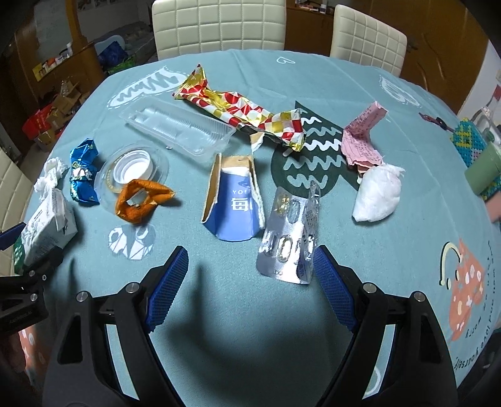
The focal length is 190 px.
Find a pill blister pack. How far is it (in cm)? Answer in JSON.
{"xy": [287, 245], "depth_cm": 14.4}
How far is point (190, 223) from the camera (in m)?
0.152
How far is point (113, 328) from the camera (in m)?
0.101
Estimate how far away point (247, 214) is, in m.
0.157
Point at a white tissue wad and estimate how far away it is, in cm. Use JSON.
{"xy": [378, 197], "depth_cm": 14.6}
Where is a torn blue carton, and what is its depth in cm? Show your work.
Position in the image: (234, 212)
Endpoints: (206, 196), (261, 200)
Size in pixels = √((261 − 206)² + (200 − 196)²) = 55 px
True size ≈ 4.1 cm
Distance from the camera = focal length × true size / size in pixels = 190 × 4.1 / 55 = 14.2 cm
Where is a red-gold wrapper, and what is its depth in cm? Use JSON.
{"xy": [227, 103], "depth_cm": 22.1}
